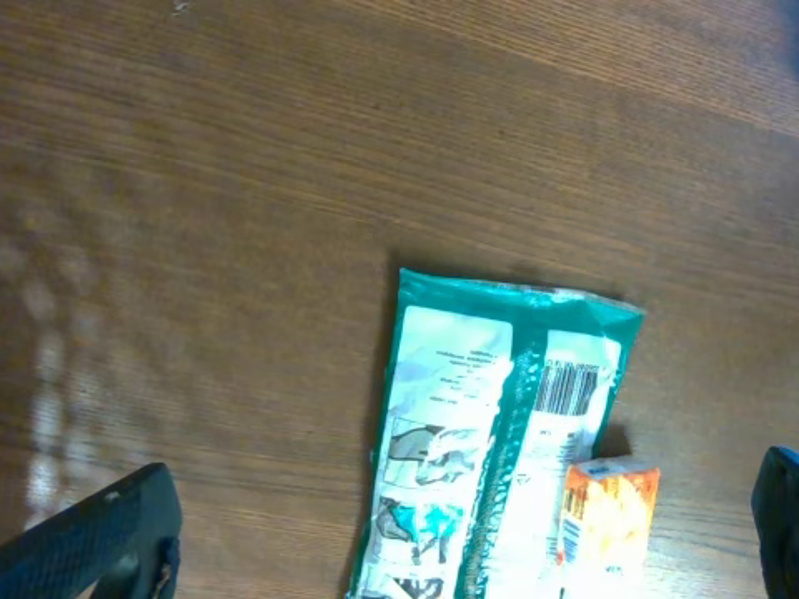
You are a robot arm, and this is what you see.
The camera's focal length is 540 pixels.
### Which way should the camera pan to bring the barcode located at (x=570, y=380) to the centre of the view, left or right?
Right.

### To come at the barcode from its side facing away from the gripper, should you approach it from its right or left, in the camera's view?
Right.

